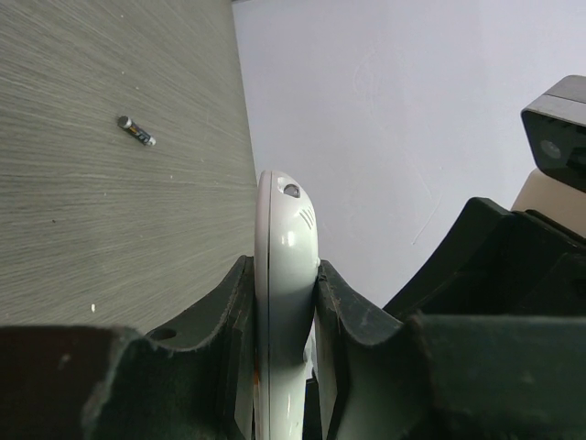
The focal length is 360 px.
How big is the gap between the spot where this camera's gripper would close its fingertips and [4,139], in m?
0.172

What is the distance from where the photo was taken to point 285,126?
30.01 inches

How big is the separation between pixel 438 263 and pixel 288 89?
66.2 cm

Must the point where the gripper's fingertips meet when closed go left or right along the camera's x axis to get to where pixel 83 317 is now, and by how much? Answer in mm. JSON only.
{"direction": "left", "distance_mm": 134}

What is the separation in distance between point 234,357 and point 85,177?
22.4 cm

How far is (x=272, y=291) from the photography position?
4.49 inches

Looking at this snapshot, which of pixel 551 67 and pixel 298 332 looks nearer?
pixel 298 332

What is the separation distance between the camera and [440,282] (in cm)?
16.9

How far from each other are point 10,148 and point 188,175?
8.95 inches

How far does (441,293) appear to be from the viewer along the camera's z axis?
6.60 inches

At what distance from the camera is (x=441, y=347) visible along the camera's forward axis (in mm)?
33

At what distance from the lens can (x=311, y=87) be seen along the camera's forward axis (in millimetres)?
753

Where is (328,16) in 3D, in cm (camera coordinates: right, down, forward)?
(7.2, -42.7, 74.3)

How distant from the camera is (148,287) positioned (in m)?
0.309

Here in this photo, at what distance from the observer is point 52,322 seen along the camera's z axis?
207 mm

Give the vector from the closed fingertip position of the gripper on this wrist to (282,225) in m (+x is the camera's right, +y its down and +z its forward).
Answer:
(0.000, -0.017, -0.036)

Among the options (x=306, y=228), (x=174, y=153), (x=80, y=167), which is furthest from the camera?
(x=174, y=153)

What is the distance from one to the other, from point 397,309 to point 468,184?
64.4 cm

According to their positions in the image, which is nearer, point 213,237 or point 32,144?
point 32,144

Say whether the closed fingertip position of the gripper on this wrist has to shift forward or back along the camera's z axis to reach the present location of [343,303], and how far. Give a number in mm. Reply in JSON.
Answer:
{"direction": "back", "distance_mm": 55}

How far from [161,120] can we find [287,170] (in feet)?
1.356

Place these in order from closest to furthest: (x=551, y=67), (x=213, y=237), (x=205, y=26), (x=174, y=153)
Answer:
1. (x=174, y=153)
2. (x=213, y=237)
3. (x=205, y=26)
4. (x=551, y=67)

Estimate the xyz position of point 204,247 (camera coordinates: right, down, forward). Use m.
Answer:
(-0.109, 0.032, 0.441)

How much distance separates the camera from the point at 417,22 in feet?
2.365

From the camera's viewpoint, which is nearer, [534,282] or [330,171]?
[534,282]

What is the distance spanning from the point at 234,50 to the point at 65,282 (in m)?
0.625

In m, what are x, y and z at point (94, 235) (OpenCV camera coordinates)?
(-0.140, 0.009, 0.252)
